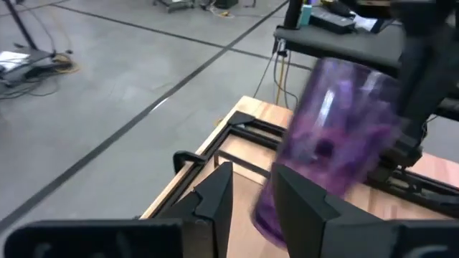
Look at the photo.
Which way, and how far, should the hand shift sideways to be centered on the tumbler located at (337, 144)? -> right by 7.1cm
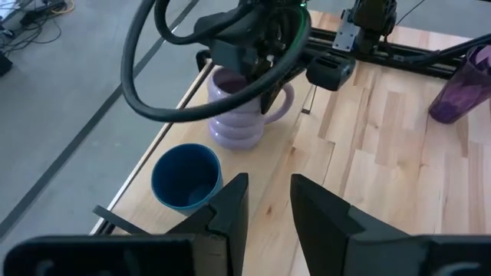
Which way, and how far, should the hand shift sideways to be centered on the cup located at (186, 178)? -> left by 9.2cm
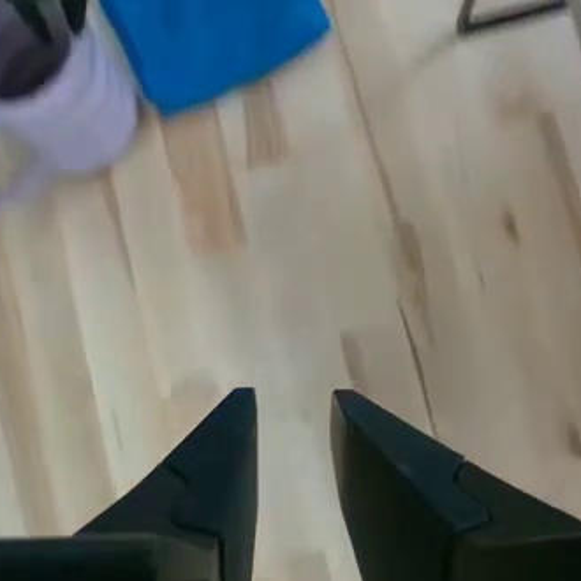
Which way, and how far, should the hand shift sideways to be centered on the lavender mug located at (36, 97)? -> left by 13.3cm
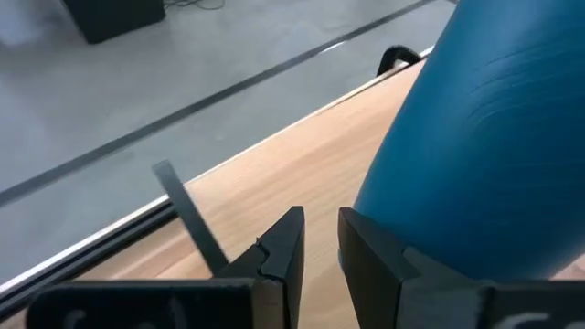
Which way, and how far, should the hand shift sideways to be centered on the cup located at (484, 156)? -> right by 3.9cm
